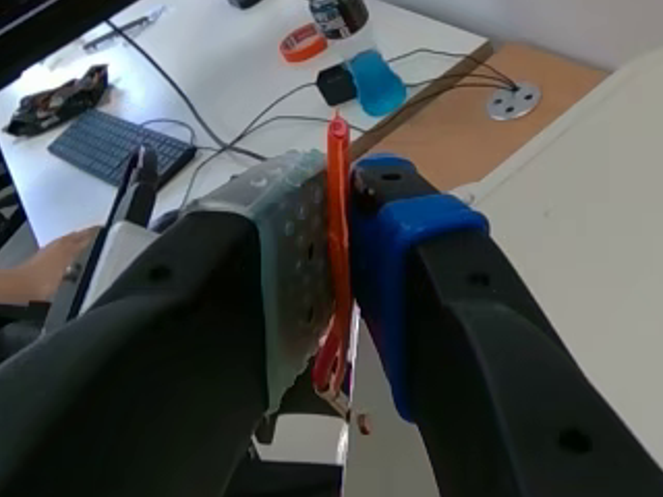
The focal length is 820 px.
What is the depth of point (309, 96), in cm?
127.7
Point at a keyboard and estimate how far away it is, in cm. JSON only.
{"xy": [100, 139], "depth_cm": 143.2}
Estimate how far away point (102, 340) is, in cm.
7.7
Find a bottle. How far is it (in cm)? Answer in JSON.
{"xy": [338, 9], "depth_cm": 106.1}
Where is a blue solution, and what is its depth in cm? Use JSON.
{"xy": [380, 92], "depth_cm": 115.8}
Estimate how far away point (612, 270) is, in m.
0.514
